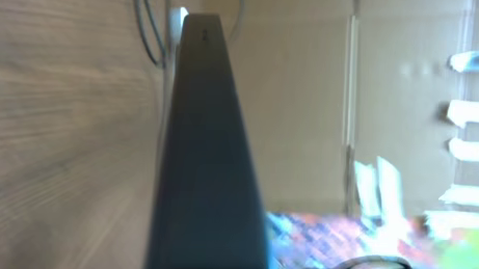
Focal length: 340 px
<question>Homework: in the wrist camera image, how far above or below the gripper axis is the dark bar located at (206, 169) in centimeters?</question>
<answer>4 centimetres up.</answer>
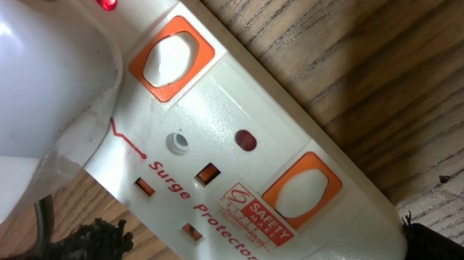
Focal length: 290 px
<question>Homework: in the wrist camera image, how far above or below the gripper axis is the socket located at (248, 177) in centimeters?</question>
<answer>2 centimetres up.</answer>
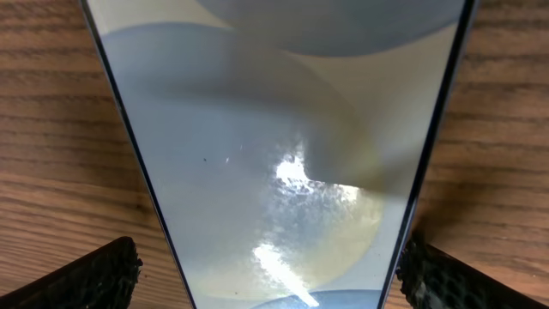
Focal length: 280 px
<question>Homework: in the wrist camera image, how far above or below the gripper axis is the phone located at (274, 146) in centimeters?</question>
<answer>4 centimetres up.</answer>
